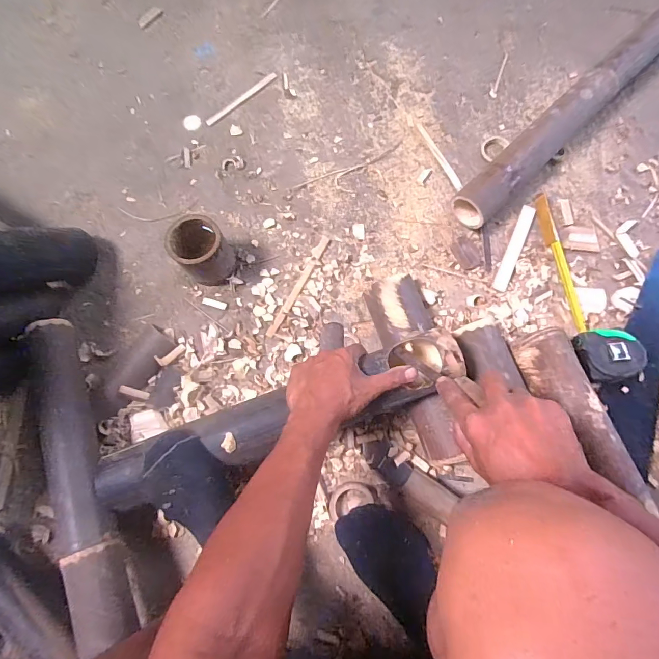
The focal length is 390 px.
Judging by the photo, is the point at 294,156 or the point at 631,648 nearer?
the point at 631,648

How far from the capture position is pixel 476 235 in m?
0.658

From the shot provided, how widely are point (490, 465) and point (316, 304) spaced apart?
14.85 inches

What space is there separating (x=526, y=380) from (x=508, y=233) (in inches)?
10.28

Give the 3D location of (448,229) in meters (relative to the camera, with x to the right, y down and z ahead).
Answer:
(0.201, -0.169, 0.661)

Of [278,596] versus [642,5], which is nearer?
[278,596]

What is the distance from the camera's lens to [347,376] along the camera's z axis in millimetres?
471

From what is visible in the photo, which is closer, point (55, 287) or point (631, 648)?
point (631, 648)

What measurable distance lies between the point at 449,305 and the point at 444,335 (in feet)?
0.454

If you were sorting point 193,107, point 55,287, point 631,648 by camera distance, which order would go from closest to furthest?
point 631,648 < point 55,287 < point 193,107

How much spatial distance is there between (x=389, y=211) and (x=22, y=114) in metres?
0.689

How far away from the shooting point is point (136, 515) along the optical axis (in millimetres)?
529

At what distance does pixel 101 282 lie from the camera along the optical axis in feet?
2.131

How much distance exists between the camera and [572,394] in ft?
1.646

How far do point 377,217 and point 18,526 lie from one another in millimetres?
711

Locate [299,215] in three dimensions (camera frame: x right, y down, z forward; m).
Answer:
(-0.052, -0.196, 0.671)

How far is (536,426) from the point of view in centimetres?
31.7

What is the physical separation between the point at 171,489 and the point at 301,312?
307 millimetres

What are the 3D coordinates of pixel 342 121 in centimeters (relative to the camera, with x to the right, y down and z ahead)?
(2.4, -37.6, 70.7)

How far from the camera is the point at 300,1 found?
763mm

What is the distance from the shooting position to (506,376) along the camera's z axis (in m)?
0.524

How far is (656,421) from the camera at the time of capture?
58.6cm

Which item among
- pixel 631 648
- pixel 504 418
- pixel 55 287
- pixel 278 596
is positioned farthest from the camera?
pixel 55 287
